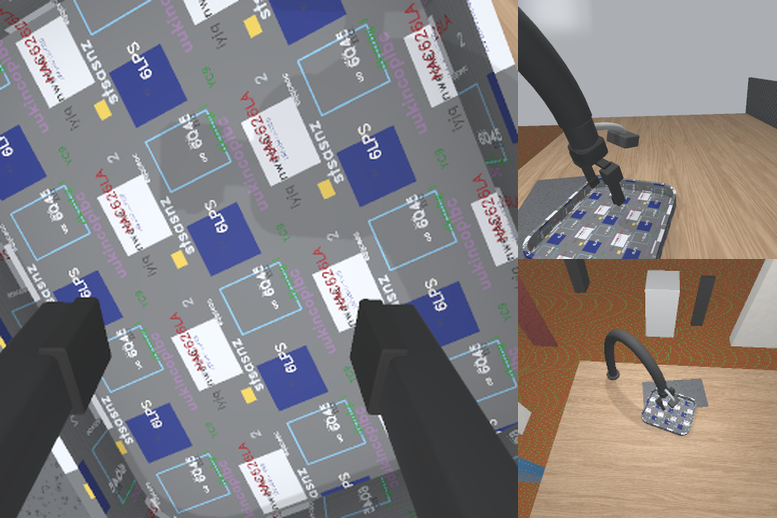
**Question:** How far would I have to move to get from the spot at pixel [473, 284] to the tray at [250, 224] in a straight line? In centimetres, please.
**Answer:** approx. 11.4 centimeters

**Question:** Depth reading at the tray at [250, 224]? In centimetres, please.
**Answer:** approx. 18.4 centimeters

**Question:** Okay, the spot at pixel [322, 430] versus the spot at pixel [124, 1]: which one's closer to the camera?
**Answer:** the spot at pixel [124, 1]

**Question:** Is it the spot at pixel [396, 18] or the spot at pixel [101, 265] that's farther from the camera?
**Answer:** the spot at pixel [101, 265]

